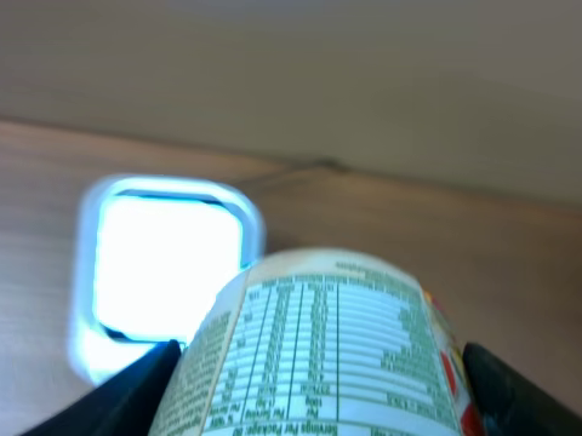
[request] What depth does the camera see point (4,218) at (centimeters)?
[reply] 30.5 cm
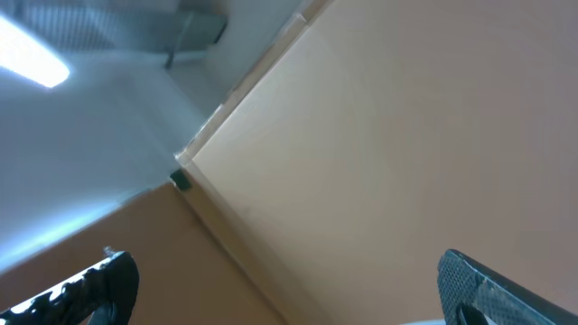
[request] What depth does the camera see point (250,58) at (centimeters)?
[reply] 244.0 cm
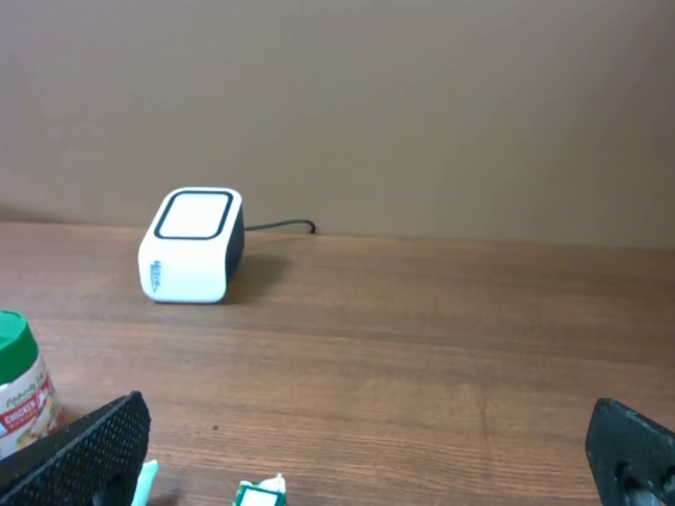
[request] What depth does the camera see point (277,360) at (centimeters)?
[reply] 39.8 cm
